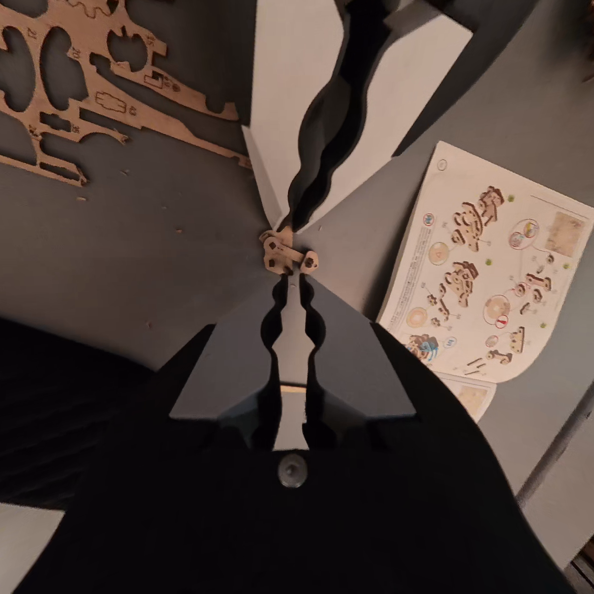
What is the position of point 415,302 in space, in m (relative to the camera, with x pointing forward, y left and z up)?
(0.168, -0.080, -0.003)

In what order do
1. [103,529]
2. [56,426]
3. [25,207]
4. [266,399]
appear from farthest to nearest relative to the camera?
[56,426] → [25,207] → [266,399] → [103,529]

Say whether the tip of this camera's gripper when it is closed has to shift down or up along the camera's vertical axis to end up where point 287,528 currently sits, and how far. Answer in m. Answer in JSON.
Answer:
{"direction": "down", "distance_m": 0.053}

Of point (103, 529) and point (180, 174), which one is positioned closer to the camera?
point (103, 529)

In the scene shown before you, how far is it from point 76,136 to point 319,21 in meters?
0.13

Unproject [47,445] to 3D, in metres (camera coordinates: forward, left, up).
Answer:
(0.159, 0.159, -0.095)

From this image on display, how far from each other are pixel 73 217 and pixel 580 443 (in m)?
0.49

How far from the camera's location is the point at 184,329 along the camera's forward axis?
0.548 ft

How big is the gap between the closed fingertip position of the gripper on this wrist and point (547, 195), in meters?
0.18

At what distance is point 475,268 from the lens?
0.17m

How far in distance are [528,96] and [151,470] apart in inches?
9.85

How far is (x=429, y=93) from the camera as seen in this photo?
0.09 metres

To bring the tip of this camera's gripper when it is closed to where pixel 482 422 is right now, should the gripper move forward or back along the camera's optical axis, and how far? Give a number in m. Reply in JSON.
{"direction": "forward", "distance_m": 0.083}

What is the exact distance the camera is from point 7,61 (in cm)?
11.2

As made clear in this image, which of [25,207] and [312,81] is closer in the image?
[312,81]

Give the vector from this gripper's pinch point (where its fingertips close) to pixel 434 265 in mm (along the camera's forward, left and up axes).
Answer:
(12, -93, 8)

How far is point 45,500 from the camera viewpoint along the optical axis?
6.72 inches

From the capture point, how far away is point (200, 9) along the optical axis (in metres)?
0.12

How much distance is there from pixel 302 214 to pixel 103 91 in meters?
0.11

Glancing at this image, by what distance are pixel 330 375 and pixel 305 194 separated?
0.321 ft

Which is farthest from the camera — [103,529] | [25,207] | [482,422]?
[482,422]

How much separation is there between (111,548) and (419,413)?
0.07 m

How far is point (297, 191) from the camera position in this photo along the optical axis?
0.485ft

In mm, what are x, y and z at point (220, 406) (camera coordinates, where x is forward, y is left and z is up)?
(67, 20, -29)

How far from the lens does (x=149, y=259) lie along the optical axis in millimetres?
149

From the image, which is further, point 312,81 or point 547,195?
point 547,195

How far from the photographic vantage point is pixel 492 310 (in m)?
0.18
